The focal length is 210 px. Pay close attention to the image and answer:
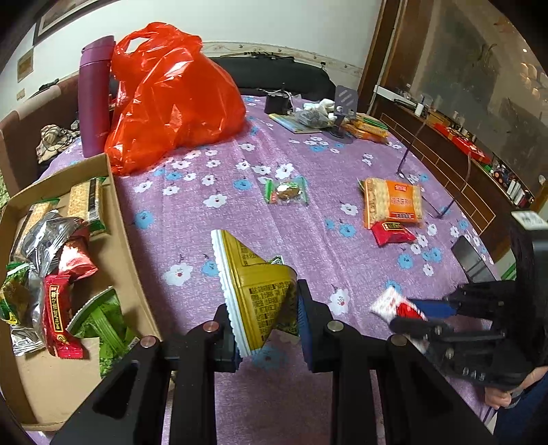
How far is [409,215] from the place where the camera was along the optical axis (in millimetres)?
251

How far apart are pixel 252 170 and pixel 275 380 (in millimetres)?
249

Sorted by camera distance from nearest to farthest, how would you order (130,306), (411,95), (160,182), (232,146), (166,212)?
(130,306) < (166,212) < (160,182) < (232,146) < (411,95)

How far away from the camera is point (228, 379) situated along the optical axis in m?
0.118

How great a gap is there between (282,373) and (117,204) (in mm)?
202

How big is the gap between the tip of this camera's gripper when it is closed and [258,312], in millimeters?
53

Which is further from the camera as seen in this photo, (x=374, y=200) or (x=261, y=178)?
(x=261, y=178)

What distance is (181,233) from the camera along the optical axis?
19.6 centimetres

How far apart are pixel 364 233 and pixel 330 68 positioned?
1773mm

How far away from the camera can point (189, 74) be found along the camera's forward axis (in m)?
0.219

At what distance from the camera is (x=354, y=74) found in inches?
54.35

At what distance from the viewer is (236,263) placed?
0.085m

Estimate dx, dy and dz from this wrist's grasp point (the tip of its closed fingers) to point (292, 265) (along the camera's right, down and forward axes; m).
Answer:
(0.018, -0.002, 0.062)

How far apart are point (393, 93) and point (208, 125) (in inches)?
49.13

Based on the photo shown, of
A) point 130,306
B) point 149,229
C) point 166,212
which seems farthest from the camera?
point 166,212

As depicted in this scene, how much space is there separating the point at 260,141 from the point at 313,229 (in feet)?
0.646

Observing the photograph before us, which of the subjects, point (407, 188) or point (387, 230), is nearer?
point (387, 230)

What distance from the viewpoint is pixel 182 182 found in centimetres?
24.7

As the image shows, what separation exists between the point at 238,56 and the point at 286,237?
1.577 meters

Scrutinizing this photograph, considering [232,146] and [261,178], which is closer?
[261,178]

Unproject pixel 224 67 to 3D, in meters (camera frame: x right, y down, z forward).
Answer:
(-0.328, -1.099, 1.080)

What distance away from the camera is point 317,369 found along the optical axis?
65 millimetres

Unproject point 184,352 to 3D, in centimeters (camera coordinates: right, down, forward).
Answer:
(-3.2, 4.4, 6.1)

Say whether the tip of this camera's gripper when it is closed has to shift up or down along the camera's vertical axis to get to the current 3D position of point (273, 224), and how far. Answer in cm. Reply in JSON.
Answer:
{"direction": "up", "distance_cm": 4.1}

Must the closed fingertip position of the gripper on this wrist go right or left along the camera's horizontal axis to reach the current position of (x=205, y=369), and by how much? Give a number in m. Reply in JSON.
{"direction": "left", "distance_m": 0.022}

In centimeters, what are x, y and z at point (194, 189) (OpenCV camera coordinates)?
(-9.6, -5.0, 24.1)

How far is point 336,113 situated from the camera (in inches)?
15.64
